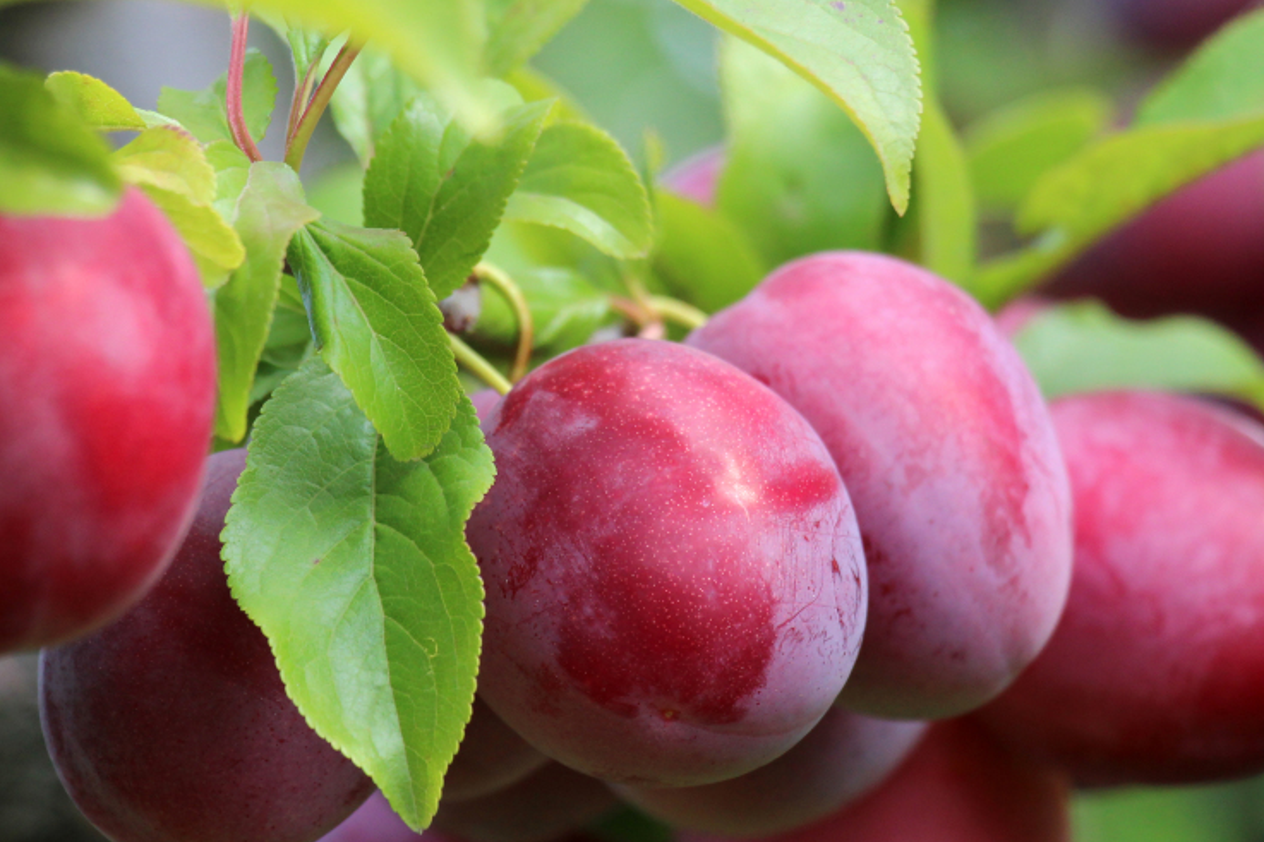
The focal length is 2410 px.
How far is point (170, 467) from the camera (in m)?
0.220
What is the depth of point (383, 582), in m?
0.243
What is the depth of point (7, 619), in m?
0.215
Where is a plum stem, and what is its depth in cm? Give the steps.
Position in the image: (235, 90)
Opposite edges: (235, 18), (251, 162)
Span in pixels = √((251 − 235)² + (162 − 18)²) = 145 px
True span ≈ 1.6 cm
Depth = focal length × true span ÷ span in pixels = 2410 × 1.6 ÷ 145 = 26.6 cm
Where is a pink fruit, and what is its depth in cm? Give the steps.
Position in the image: (921, 470)
Opposite edges: (834, 256), (1004, 683)
Span in pixels = √((1004 − 834)² + (683 − 256)²) = 460 px
True span ≈ 5.3 cm
Depth = focal length × true span ÷ span in pixels = 2410 × 5.3 ÷ 460 = 27.8 cm
